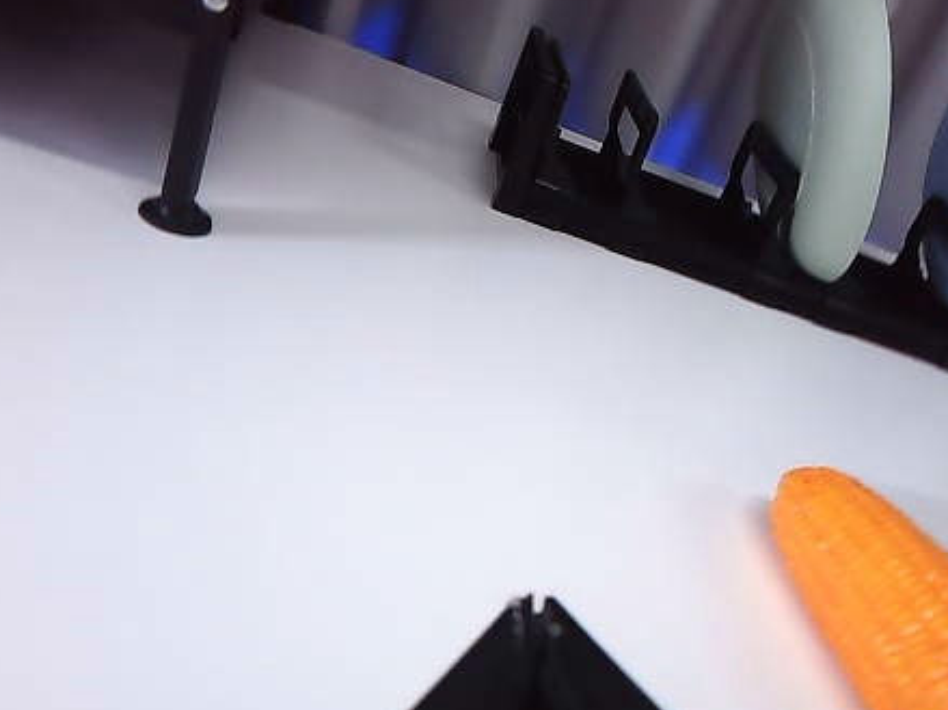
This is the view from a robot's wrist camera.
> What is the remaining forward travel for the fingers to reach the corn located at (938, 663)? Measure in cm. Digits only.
13
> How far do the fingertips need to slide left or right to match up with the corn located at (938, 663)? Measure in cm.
12 to the right
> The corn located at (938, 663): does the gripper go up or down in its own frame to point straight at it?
down
